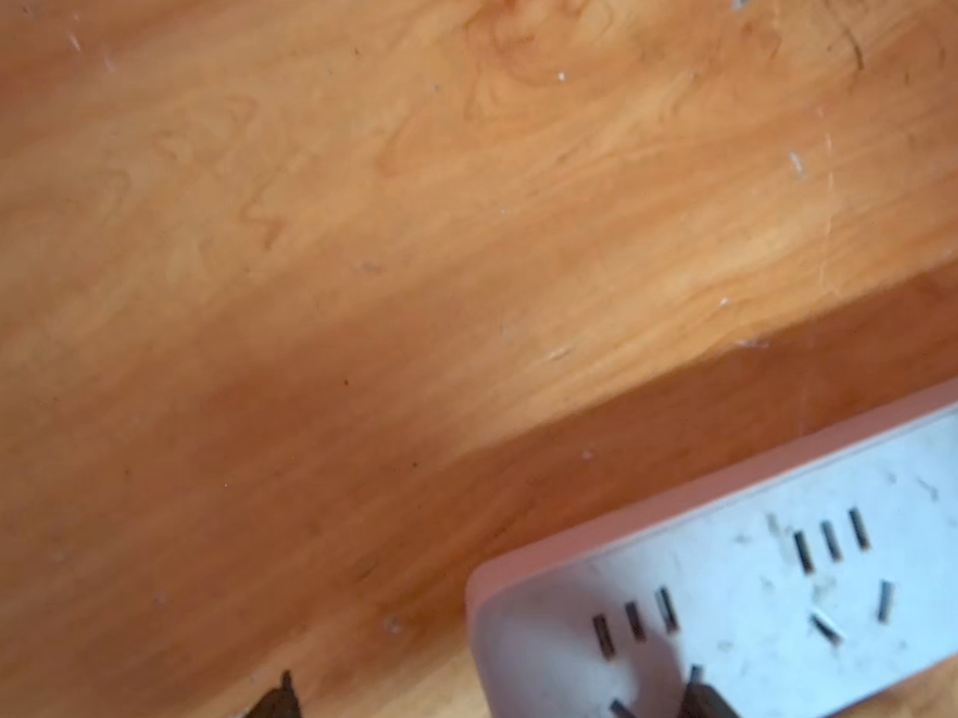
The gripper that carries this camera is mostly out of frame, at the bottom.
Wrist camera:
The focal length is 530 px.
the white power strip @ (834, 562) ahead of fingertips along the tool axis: 0.7 inches
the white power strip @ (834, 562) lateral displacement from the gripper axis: right: 2.6 inches
